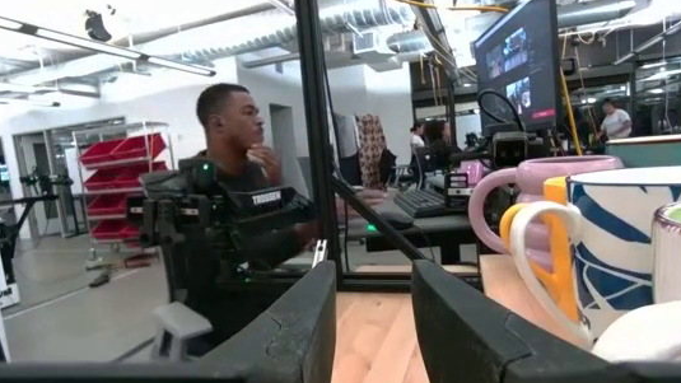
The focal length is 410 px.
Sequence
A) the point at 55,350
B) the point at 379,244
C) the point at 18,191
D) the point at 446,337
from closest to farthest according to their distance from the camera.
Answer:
the point at 446,337, the point at 379,244, the point at 55,350, the point at 18,191

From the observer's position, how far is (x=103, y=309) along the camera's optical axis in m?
3.500

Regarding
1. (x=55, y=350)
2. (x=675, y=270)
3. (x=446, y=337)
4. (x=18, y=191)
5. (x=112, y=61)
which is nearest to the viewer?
(x=446, y=337)

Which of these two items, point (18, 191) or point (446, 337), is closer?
point (446, 337)

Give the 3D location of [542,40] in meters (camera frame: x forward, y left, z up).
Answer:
(1.076, -0.523, 0.391)

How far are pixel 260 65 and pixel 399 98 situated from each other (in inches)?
77.57

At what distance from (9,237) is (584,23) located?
6.910 meters

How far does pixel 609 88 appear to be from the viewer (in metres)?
5.301

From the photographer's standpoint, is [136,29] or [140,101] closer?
[136,29]

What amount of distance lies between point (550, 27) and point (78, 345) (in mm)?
3279

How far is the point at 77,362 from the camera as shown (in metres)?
2.556

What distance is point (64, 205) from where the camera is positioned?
497.7 centimetres

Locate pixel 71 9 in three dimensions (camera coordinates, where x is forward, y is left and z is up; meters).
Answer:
(4.305, 2.786, 1.885)

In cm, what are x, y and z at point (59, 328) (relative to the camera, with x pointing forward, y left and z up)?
(312.5, 217.2, -106.2)

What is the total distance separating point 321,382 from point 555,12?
47.54 inches

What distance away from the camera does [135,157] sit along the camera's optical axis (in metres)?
4.476

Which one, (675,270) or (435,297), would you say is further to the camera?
(675,270)

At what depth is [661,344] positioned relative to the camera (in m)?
0.098

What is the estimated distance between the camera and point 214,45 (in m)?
5.148

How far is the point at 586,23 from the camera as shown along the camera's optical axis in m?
5.170

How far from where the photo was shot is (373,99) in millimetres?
5542

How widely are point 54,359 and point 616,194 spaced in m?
3.310

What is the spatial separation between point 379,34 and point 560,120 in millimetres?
4739
